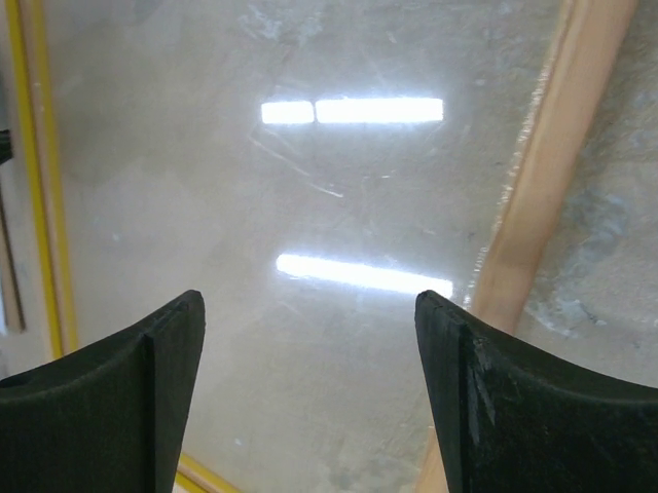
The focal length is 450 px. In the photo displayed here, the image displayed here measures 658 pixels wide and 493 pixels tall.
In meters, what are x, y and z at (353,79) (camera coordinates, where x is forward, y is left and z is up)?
(0.193, -0.010, 0.072)

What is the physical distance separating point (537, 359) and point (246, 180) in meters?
0.180

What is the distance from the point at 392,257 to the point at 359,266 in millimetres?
18

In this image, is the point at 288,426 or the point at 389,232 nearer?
the point at 389,232

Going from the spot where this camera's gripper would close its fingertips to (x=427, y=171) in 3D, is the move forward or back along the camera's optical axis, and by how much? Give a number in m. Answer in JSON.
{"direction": "forward", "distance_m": 0.039}

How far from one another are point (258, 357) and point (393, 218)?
128 mm

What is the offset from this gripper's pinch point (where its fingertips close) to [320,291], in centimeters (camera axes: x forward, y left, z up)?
(8.4, -0.2, -0.6)

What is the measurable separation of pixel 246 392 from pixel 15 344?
310 millimetres

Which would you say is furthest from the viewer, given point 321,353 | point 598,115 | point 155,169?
point 155,169

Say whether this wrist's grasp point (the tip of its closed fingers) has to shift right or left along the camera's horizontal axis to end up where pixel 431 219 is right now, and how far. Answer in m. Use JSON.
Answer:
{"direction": "right", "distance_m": 0.050}

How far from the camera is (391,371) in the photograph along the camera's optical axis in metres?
0.226

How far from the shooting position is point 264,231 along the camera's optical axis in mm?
240

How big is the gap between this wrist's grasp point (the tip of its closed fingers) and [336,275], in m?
0.077

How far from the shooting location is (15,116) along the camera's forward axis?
30.8 cm

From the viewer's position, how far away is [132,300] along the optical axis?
317 mm

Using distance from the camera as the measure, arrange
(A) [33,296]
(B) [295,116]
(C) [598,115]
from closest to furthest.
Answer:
(C) [598,115]
(B) [295,116]
(A) [33,296]

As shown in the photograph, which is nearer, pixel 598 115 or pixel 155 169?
pixel 598 115

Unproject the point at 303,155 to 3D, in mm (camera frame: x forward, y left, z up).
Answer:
(215, 12, 44)

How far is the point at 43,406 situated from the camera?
6.0 cm

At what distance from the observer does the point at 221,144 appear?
0.779ft

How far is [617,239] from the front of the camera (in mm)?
162

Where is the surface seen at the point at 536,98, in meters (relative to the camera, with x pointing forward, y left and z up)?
(0.162, -0.074, 0.053)

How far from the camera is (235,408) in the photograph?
295 millimetres

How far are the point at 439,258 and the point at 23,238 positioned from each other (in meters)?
0.356

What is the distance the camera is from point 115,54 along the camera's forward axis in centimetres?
25.7

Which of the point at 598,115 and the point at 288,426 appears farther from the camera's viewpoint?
the point at 288,426

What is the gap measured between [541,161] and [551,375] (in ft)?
0.364
